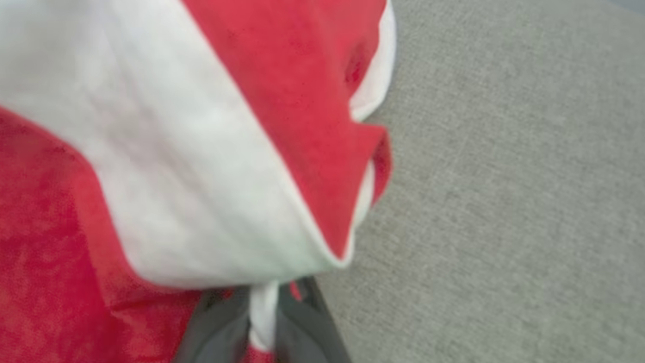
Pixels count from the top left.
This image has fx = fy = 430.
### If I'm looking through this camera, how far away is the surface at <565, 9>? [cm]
24.9 cm

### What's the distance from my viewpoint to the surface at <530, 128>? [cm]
18.5 cm

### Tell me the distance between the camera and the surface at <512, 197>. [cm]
16.2 cm

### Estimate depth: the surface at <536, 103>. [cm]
19.4 cm

